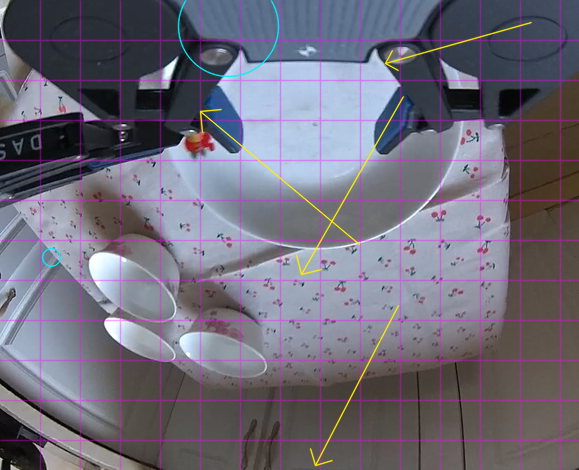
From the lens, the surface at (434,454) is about 0.443m away.
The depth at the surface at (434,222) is 0.250m.
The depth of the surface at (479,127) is 0.190m.
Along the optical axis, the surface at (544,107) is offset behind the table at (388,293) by 0.272m.
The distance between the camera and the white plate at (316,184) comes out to 0.236m.
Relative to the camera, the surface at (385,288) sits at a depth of 0.313m.
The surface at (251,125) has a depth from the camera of 0.213m.
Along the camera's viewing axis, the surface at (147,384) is 0.826m out.
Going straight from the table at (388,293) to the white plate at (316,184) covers 0.154m.
